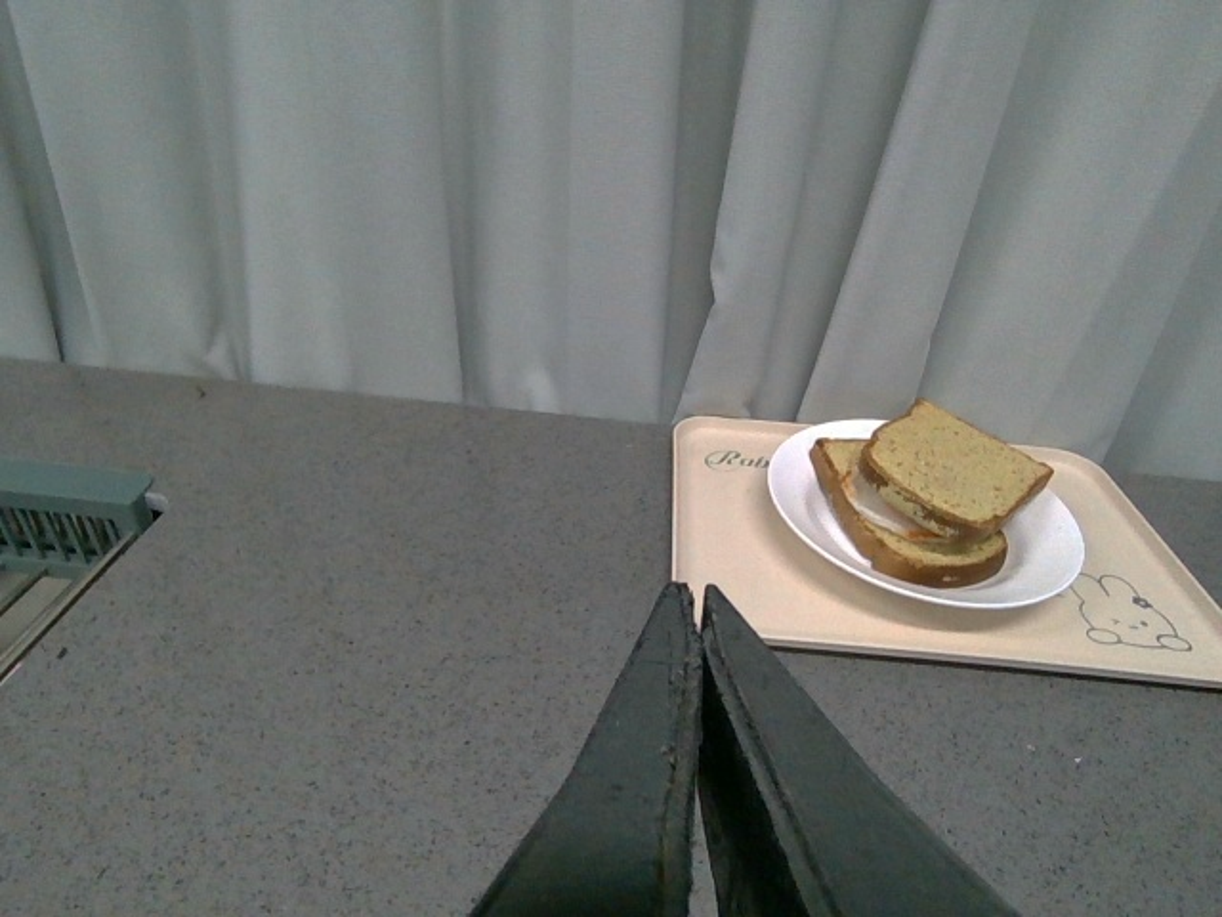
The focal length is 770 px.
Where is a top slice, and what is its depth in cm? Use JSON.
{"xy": [940, 469], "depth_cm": 53.5}
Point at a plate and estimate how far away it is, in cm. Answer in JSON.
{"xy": [1045, 554], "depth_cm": 53.4}
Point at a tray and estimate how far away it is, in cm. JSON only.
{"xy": [1135, 619], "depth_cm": 51.9}
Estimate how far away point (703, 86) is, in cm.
55.0
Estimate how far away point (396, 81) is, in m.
0.55
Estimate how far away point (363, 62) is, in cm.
54.6
